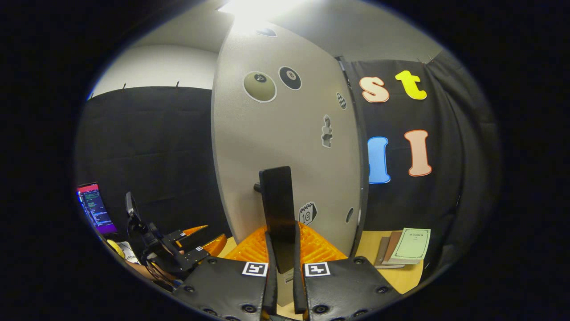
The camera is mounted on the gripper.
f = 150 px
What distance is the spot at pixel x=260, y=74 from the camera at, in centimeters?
12.7cm

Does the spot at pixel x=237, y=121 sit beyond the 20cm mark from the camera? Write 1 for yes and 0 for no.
0

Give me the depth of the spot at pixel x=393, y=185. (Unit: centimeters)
62.2cm

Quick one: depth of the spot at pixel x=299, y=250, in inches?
3.3in

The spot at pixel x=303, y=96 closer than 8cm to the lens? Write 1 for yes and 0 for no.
0

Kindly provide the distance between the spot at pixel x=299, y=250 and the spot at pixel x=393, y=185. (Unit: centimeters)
80.6cm

